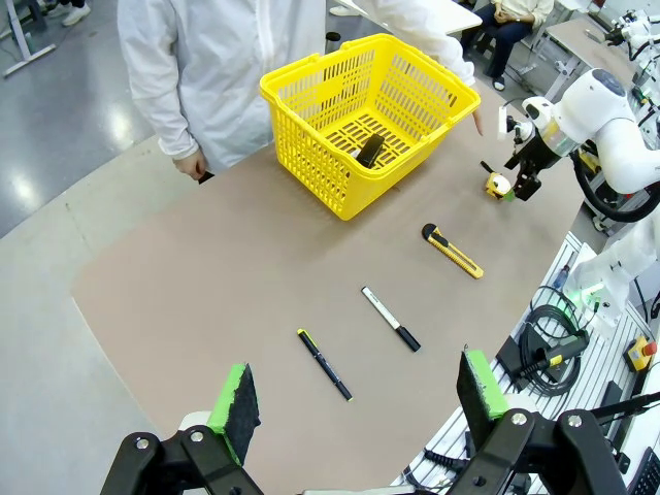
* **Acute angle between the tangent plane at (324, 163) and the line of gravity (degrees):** 8
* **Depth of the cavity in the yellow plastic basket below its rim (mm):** 183
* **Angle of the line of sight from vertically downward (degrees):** 30
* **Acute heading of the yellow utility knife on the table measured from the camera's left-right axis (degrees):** 43
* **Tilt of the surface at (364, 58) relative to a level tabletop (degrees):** 84
